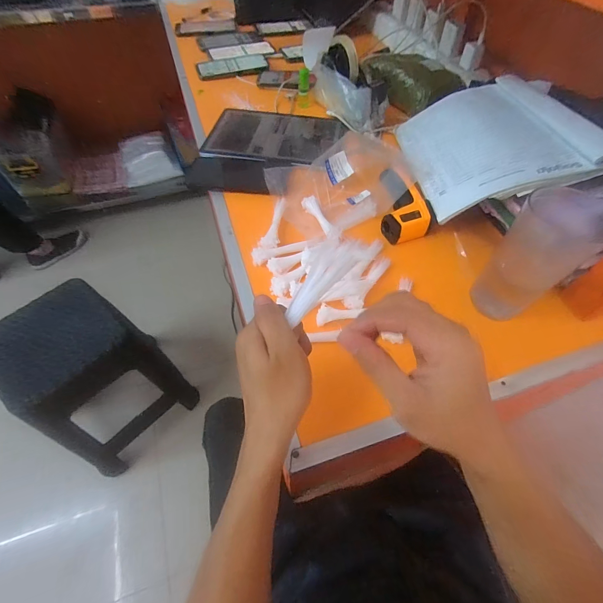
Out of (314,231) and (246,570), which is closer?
(246,570)

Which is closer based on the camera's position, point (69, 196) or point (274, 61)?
point (274, 61)

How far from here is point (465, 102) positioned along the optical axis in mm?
559

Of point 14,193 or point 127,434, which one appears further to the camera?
point 14,193

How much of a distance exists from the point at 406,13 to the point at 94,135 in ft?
5.00

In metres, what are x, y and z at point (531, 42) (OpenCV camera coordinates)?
(0.429, -0.483, 0.612)

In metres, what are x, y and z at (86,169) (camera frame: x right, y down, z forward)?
(-1.085, -0.662, 1.651)

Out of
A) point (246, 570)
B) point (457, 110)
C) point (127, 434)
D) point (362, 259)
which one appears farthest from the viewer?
point (127, 434)

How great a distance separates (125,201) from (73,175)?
24.5 centimetres

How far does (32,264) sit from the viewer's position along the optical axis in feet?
5.12

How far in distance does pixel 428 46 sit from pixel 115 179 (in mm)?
1589

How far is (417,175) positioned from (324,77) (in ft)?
0.99

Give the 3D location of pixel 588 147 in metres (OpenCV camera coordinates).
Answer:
(0.366, -0.197, 0.418)

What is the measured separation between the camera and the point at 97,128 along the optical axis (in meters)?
1.63

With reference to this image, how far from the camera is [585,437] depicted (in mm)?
779

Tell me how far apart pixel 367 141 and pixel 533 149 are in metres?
0.25

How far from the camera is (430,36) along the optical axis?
0.76 meters

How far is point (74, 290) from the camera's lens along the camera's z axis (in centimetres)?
85.5

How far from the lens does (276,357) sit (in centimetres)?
24.4

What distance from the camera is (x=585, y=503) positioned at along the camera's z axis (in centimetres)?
79.6

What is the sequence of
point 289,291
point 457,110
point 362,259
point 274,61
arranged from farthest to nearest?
point 274,61
point 457,110
point 362,259
point 289,291

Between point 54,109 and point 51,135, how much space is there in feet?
0.38

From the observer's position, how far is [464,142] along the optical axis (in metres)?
0.52
